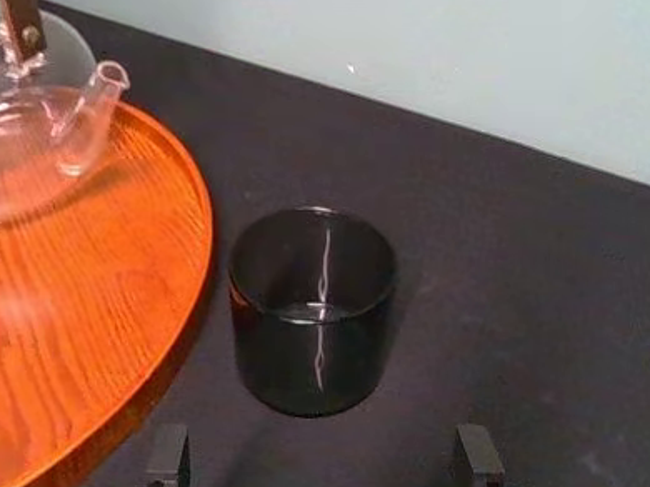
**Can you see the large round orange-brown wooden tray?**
Yes

